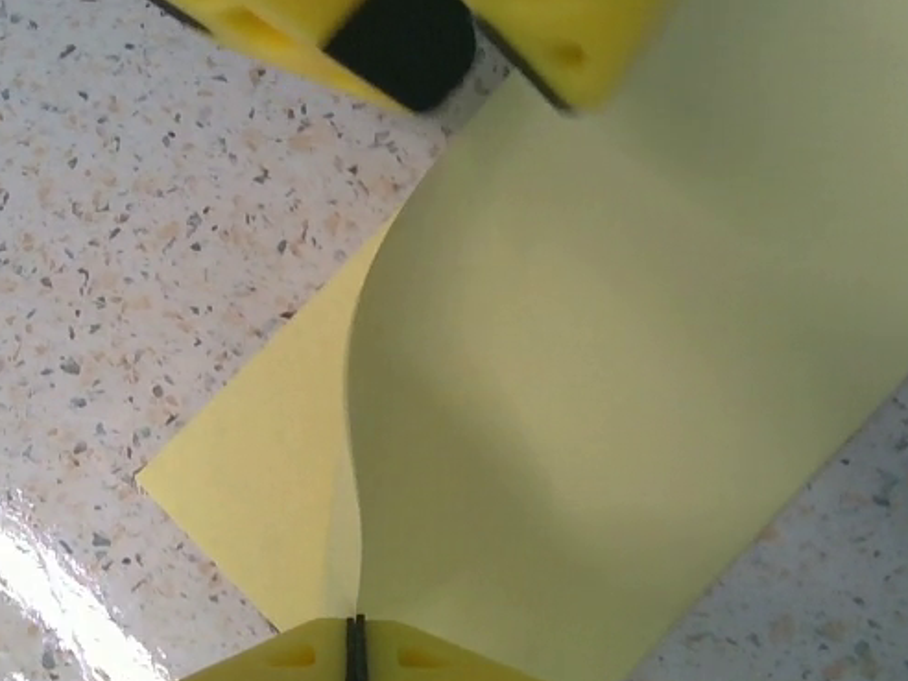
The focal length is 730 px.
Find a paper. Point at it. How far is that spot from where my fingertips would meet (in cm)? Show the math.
Where the fingertips would meet: at (358, 659), depth ≈ 9.3 cm
Paper: at (637, 310), depth ≈ 14.3 cm
Ahead = object depth - fingertip depth = 14.3 - 9.3 = 5.0 cm
Right of the fingertips ≈ 5.6 cm
Down from the fingertips ≈ -5.1 cm
Straight-line distance = √(ahead² + right² + down²) = √(5.0² + 5.6² + (-5.1)²) = 9.1 cm
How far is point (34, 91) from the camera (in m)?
0.170
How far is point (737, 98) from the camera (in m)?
0.148
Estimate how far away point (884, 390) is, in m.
0.138
